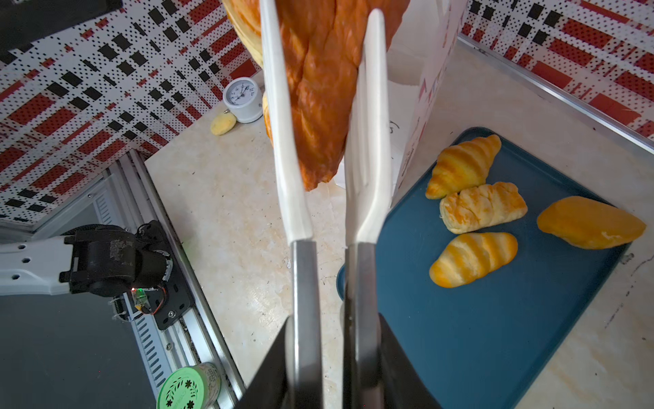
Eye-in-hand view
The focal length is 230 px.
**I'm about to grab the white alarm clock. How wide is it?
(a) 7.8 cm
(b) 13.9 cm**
a

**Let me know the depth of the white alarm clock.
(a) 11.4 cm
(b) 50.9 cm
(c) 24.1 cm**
b

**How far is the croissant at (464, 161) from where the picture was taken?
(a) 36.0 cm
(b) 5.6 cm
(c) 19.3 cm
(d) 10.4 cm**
a

